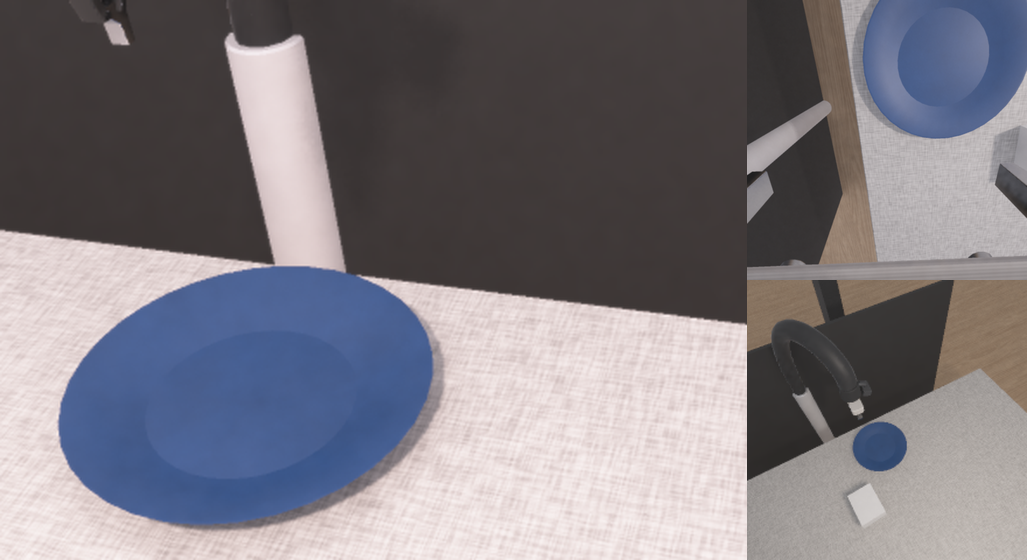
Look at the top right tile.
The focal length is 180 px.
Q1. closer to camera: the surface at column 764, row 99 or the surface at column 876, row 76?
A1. The surface at column 876, row 76.

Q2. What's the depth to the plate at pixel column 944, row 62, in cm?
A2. Approx. 29.5 cm.

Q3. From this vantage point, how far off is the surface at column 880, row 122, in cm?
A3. Approx. 33.9 cm.

